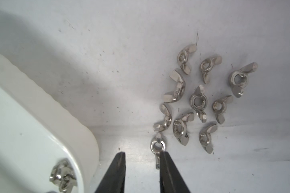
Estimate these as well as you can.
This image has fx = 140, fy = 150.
Q1. Please tell me the depth of the box at <7, 118> as seen from the camera. Answer in centimetres. No need to be exact. Write numbers in words.
A1. Eighteen centimetres.

Q2. Am I to the right of the box at <7, 118>, meaning I should slide left?
A2. Yes.

